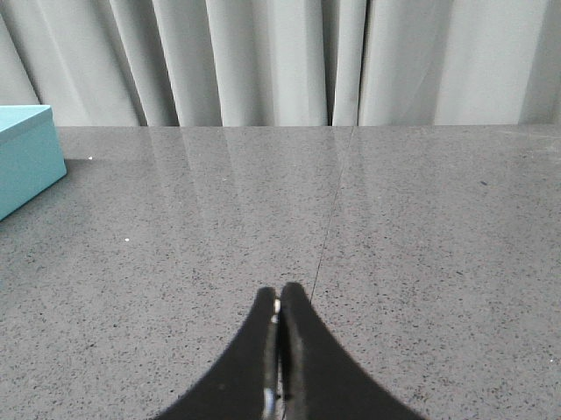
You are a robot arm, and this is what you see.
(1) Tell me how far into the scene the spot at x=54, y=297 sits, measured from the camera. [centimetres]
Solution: 40.5cm
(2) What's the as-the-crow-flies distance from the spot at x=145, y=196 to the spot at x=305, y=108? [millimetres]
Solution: 296mm
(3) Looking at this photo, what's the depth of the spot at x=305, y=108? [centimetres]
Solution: 70.3cm
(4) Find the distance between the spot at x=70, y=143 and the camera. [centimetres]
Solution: 75.3cm
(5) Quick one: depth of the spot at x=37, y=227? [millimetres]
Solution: 518mm
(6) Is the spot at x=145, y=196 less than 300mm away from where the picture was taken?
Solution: No
